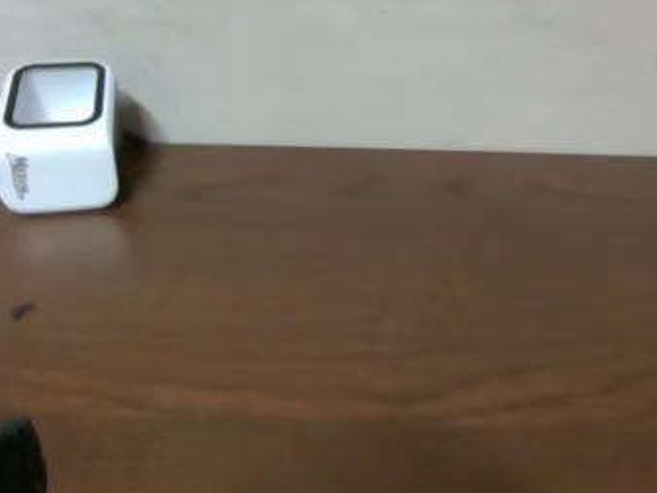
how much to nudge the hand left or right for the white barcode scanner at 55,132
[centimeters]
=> 22.3 cm left.
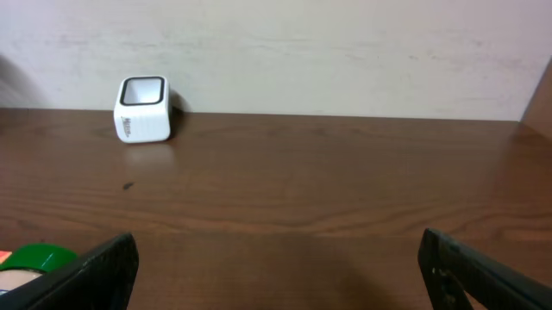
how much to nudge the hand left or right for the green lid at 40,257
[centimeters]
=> 17.6 cm left.
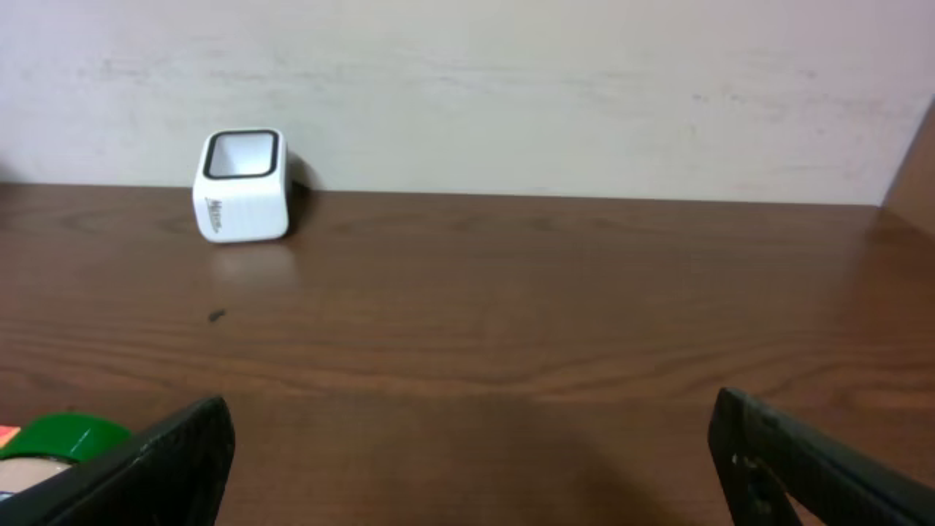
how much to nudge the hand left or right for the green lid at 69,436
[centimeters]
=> 17.6 cm left.
